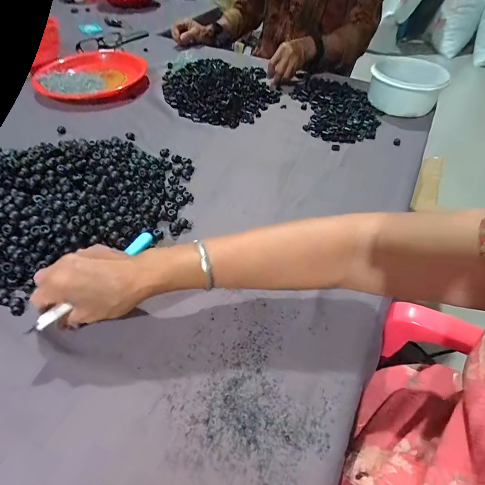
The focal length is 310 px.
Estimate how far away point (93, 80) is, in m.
0.741
